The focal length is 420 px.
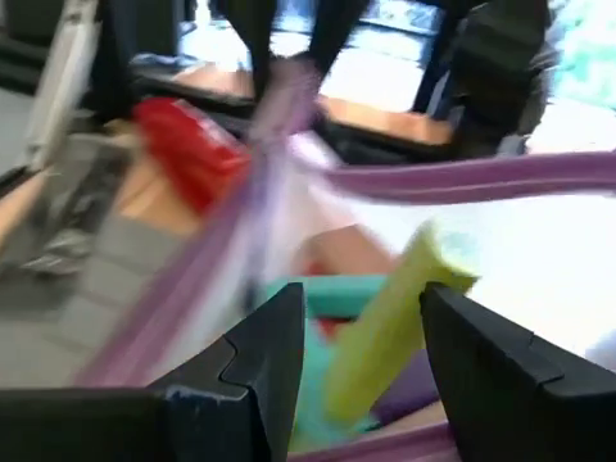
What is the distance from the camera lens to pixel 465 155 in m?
0.382

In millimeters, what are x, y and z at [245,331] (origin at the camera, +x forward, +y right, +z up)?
(76, -11, -18)

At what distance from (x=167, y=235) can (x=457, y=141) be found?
0.270m

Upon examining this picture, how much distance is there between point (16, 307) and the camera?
0.243 meters

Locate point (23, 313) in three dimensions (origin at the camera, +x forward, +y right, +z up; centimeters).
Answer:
(24.1, -16.1, -4.7)

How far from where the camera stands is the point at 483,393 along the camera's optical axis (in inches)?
2.83

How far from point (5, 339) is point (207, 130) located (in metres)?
0.186

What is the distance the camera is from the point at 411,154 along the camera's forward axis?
433 mm

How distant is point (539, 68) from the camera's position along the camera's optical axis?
31.3 cm

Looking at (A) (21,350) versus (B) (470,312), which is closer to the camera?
(B) (470,312)

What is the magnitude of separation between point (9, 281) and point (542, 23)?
408mm

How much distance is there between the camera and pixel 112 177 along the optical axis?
34.5 centimetres

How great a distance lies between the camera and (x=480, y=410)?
0.073 m

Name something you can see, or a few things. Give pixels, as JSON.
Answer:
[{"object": "lime block", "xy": [386, 330]}]

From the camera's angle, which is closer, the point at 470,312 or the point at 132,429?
the point at 132,429

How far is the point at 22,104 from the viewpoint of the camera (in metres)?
0.420

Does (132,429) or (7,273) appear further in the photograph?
(7,273)

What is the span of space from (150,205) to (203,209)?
1.83 inches
